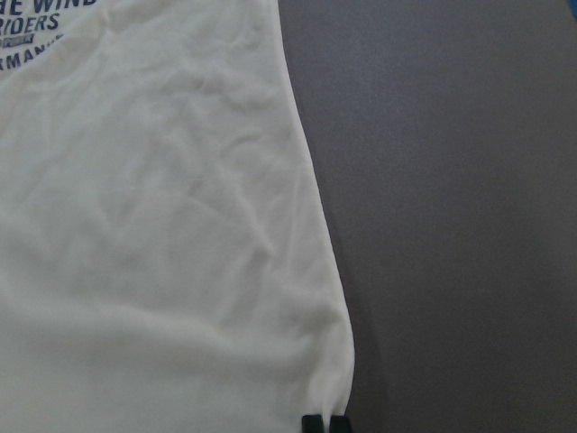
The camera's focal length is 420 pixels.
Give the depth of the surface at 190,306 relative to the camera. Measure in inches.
Roughly 6.7 inches
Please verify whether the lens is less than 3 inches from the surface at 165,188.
Nope
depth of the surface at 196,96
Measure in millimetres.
Roughly 217 millimetres
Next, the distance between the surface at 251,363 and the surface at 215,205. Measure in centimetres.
Roughly 7.0 centimetres
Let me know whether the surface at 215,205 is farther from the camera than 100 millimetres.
Yep
